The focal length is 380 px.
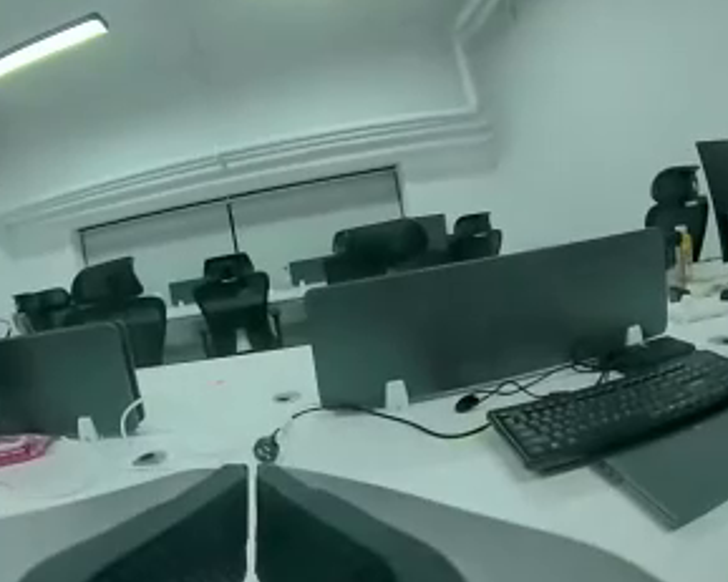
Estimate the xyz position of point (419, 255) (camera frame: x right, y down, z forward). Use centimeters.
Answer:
(23.3, -14.6, 163.4)

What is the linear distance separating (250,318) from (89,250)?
244.8 centimetres

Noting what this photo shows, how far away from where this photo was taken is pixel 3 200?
277.7cm

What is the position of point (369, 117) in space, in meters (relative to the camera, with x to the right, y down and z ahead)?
(0.096, -1.572, 3.348)

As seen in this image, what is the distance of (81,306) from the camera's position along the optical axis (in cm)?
129.9

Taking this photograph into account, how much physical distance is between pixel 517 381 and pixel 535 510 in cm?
36.4

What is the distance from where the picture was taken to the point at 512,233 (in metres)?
3.852

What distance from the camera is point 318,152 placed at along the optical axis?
11.014 ft

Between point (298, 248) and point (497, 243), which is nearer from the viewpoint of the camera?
point (497, 243)

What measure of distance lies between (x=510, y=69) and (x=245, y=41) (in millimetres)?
2410

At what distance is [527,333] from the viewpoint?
2.510 ft

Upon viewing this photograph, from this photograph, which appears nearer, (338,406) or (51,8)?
(338,406)

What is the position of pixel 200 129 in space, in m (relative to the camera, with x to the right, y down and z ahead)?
(-1.427, -1.487, 3.063)

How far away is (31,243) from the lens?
10.132ft

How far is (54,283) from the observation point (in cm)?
320.6

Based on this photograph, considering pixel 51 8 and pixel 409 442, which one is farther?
pixel 51 8

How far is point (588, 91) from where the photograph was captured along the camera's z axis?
96.16 inches

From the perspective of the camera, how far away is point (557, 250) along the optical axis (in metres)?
0.757

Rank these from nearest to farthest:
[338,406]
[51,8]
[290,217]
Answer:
[338,406] < [51,8] < [290,217]

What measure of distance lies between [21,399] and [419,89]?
147.06 inches

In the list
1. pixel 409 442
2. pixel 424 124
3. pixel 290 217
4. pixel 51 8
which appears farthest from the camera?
pixel 290 217

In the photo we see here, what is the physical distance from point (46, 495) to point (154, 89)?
3.643 metres

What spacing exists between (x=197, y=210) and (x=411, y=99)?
93.65 inches
